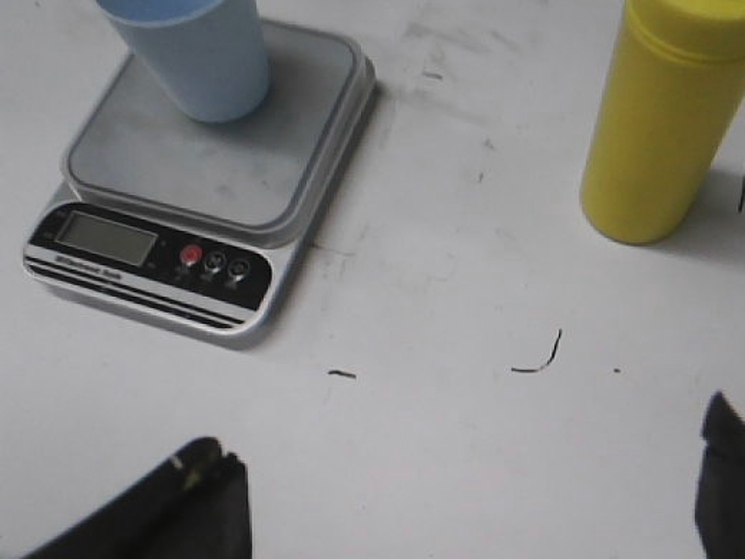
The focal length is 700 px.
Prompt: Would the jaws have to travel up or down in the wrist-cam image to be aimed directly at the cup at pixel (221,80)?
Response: Up.

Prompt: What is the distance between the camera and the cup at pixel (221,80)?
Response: 37.4 centimetres.

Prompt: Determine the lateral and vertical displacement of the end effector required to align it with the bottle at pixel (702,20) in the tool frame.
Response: 8.9 centimetres right, then 7.2 centimetres up.

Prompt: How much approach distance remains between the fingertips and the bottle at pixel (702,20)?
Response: 18.8 centimetres.

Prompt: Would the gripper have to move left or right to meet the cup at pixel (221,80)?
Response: Left.

